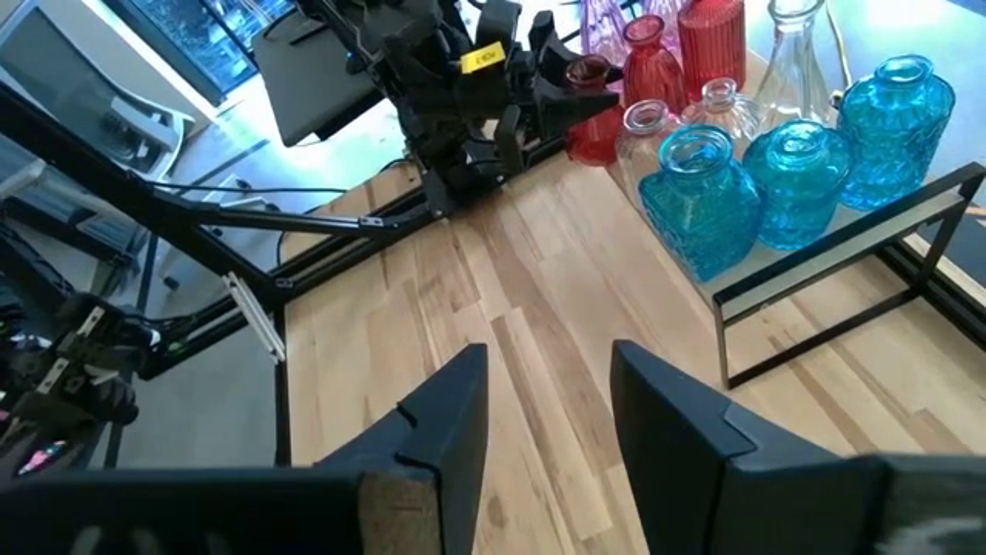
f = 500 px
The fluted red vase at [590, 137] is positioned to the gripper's right.
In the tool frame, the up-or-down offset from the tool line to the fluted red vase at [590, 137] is 1.1 cm up.
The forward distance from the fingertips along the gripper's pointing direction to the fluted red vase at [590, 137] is 42.7 cm.
